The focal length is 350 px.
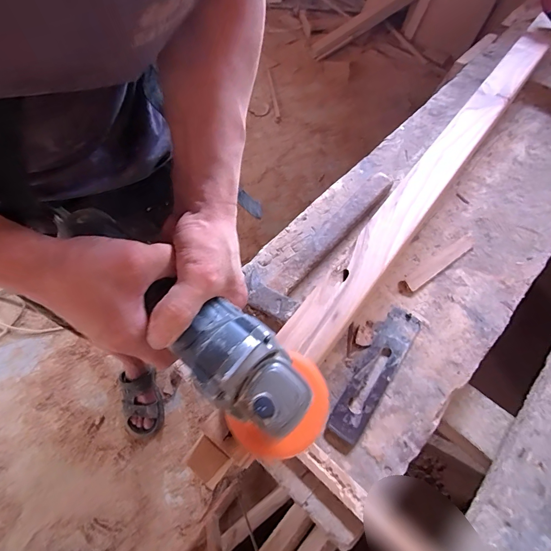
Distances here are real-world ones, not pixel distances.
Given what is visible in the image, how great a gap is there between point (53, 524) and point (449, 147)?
4.081 ft

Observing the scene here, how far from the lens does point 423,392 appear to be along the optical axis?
1.296 ft

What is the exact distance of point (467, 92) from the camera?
0.658 m

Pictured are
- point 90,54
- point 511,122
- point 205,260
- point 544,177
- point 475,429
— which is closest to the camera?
point 90,54

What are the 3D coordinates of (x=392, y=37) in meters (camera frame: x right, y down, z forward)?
(0.675, -1.374, 1.999)

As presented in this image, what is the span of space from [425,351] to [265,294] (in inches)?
8.16

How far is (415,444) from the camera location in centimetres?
37.3

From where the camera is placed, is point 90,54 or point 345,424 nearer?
point 90,54

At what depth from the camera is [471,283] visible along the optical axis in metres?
0.465

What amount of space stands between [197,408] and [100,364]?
1.183ft

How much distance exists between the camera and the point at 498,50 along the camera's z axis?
723 millimetres

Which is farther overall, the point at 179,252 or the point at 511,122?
the point at 511,122

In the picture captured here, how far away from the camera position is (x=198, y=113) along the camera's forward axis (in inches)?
11.17

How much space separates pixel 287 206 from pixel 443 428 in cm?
107.9

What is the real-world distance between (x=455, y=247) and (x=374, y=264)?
0.165 m

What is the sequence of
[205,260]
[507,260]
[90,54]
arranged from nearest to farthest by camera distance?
1. [90,54]
2. [205,260]
3. [507,260]

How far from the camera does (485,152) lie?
0.602 metres

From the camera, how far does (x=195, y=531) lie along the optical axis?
34.62 inches

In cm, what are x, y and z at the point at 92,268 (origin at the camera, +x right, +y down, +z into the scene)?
(-12.6, -0.4, 23.9)

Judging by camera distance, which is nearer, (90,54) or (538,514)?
(90,54)

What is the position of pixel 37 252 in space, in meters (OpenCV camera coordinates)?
(-0.162, -0.016, 0.235)

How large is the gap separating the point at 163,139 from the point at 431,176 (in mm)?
359

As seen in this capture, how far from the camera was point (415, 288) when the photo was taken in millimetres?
455
